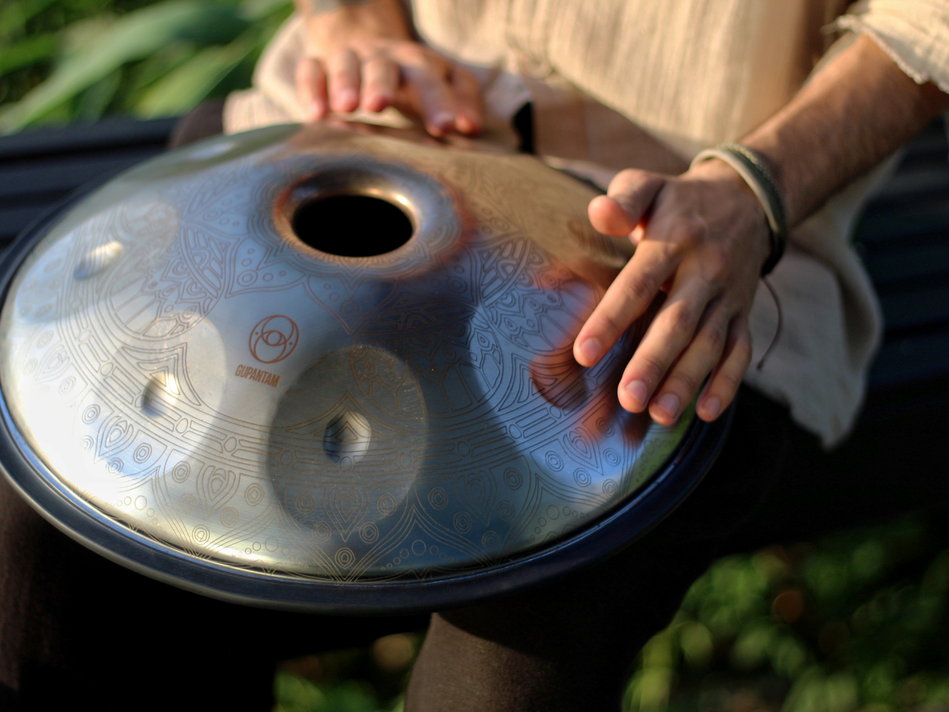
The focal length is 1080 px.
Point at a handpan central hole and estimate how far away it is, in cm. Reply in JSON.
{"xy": [352, 225], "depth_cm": 89.5}
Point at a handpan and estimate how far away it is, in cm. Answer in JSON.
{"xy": [326, 375], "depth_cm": 75.0}
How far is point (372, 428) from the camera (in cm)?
73.9
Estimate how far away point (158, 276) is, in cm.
79.9
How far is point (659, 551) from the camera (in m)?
0.857
